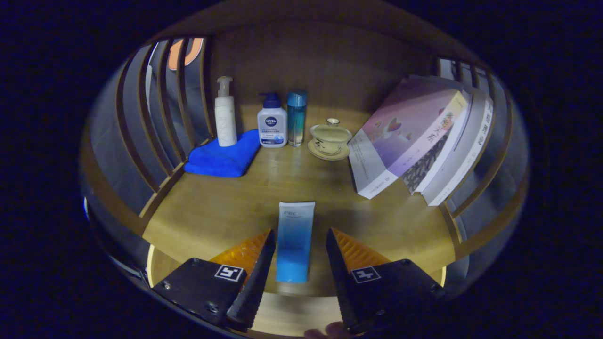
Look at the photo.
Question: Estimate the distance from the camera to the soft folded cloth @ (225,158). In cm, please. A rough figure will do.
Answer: 25 cm, roughly.

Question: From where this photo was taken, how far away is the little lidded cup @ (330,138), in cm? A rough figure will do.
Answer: Its depth is about 26 cm.

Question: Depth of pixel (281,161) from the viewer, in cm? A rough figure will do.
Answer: The depth is 29 cm.

